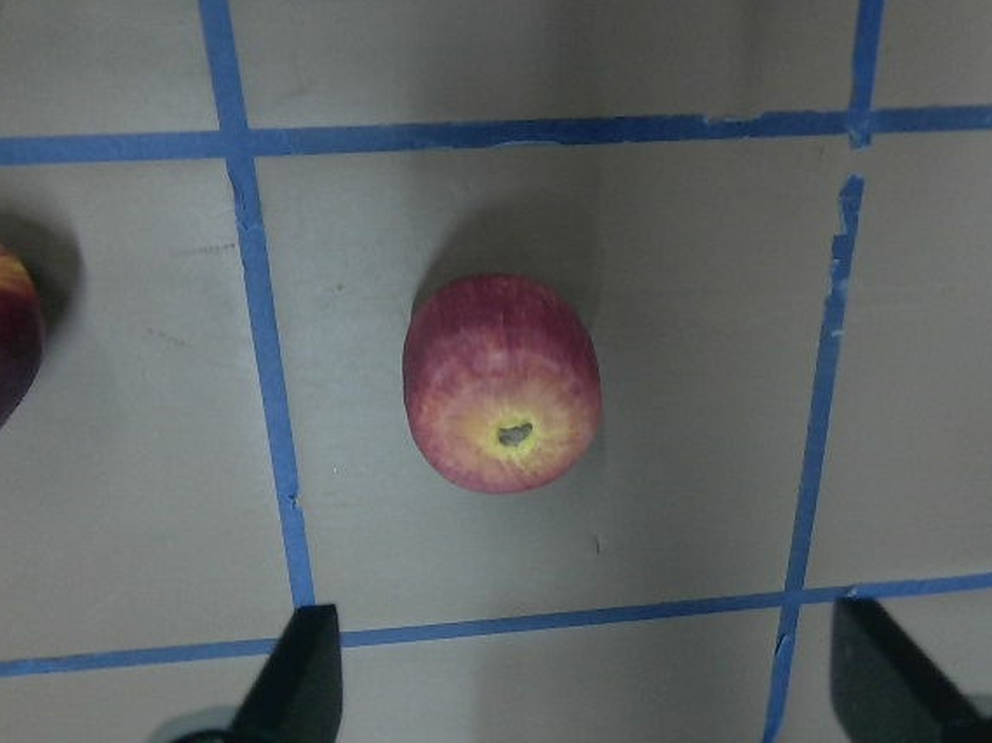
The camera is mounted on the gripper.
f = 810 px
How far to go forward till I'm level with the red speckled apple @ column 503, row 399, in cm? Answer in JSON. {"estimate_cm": 9.8}
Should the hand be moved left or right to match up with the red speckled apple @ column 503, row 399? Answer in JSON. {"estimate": "left"}
